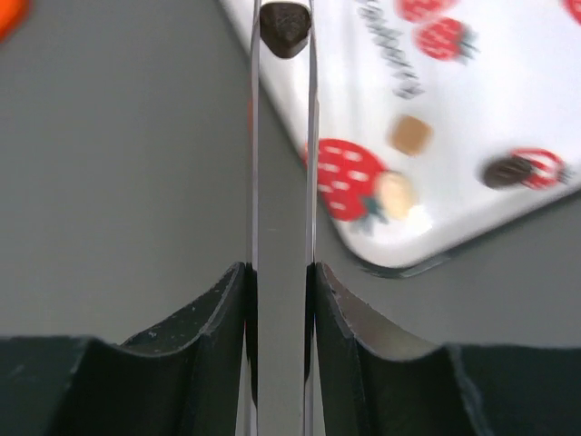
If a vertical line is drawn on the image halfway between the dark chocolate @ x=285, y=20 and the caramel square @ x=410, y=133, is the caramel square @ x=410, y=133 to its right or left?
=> right
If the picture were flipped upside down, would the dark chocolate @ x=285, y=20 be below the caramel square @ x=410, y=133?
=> yes
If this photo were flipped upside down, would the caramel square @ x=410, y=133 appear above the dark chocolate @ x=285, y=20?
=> yes
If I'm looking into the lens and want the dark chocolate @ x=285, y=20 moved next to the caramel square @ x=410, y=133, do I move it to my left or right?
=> left
